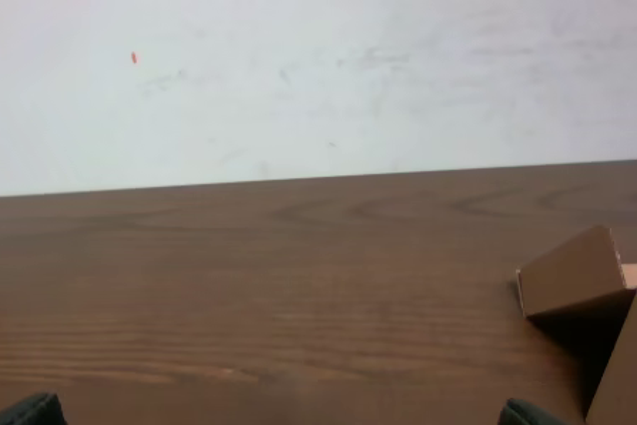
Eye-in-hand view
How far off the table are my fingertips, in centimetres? 17.0 cm
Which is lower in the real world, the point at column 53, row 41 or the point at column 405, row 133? the point at column 405, row 133
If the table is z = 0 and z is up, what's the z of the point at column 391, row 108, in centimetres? 8.6 cm
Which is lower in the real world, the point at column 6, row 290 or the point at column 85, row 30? the point at column 6, row 290
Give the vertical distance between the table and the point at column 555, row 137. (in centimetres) 3.7 cm
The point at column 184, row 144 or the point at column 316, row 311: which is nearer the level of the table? the point at column 316, row 311
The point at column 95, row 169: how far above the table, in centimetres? 3.3 cm
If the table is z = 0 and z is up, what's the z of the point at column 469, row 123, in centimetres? 6.2 cm
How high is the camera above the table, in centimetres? 25.0 cm
